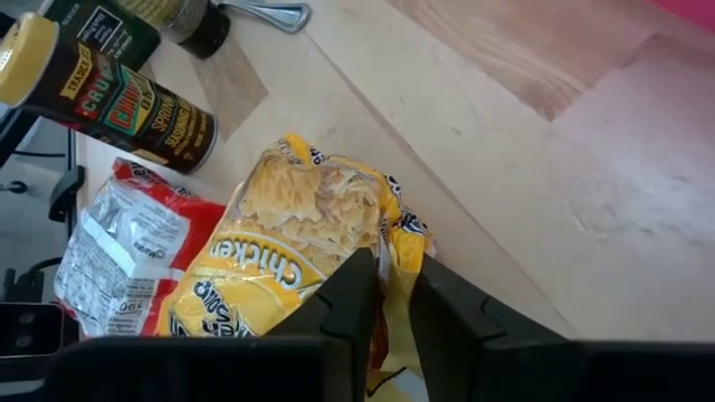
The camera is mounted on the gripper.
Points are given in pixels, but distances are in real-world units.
est. distance the spot at pixel (342, 254) to the spot at pixel (244, 18): 25.6 cm
the spot at pixel (203, 236) camera distance: 21.0 cm
the spot at pixel (244, 18) depth estimate: 28.7 cm
camera-to-spot at pixel (602, 203) distance: 11.8 cm
